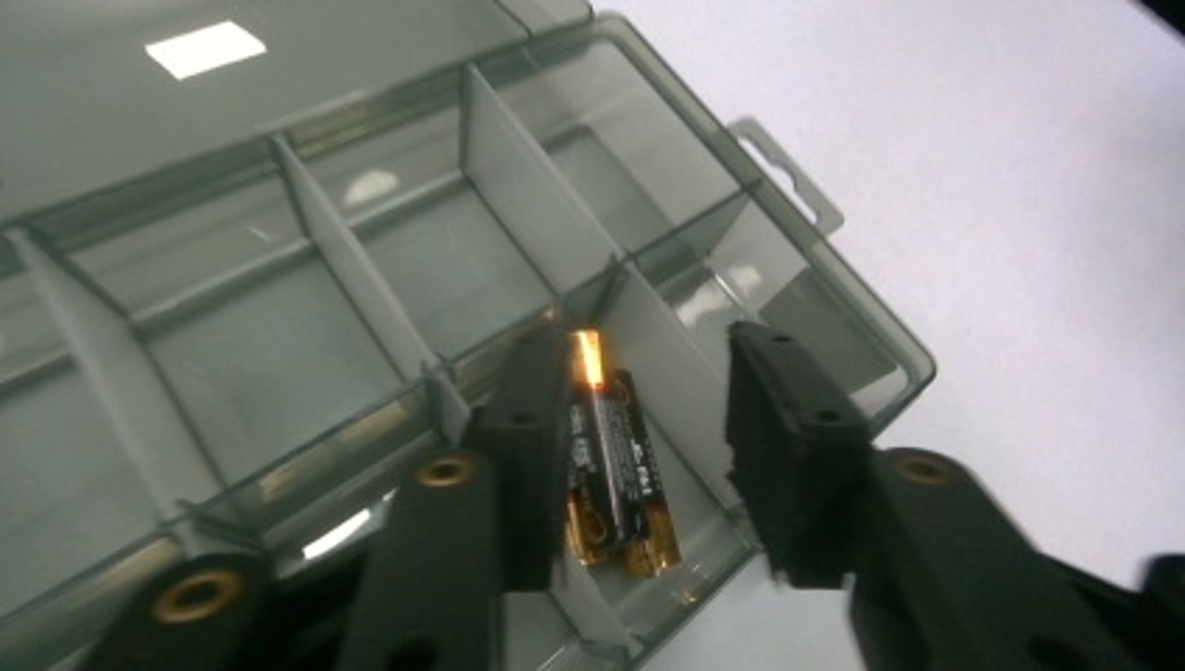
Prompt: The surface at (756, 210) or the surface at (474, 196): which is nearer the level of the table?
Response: the surface at (474, 196)

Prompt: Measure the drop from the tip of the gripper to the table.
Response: approx. 52 millimetres

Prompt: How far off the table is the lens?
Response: approx. 154 millimetres

